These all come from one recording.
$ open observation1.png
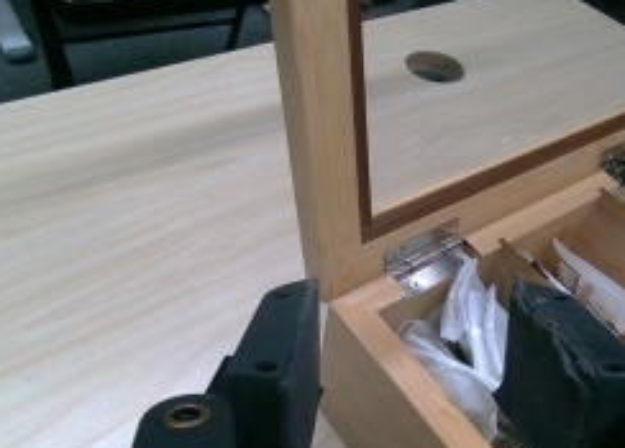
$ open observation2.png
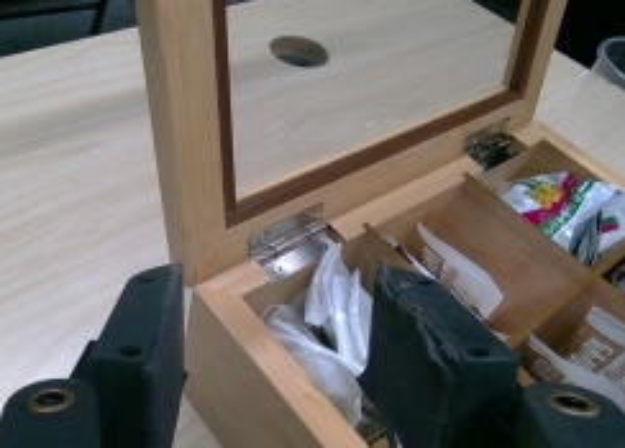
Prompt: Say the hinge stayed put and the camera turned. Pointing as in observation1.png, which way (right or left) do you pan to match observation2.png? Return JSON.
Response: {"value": "right"}

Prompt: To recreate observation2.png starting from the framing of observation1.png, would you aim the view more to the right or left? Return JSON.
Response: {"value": "right"}

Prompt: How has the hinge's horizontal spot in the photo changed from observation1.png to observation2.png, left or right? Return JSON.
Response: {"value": "left"}

